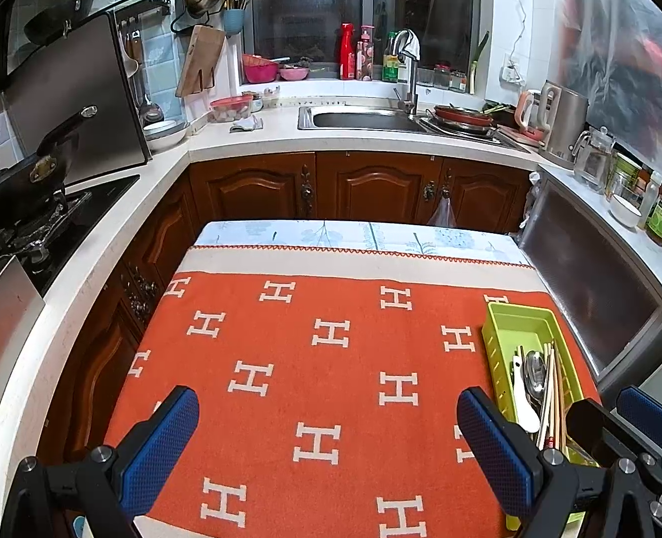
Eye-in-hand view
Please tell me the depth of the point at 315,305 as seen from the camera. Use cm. 43.7 centimetres.
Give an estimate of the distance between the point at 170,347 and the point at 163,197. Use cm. 42.0 centimetres.
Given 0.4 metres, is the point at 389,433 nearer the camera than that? Yep.
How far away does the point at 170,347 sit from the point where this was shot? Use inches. 14.5 inches.
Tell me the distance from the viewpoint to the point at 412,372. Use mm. 352 millimetres.
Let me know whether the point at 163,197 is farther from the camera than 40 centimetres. Yep.
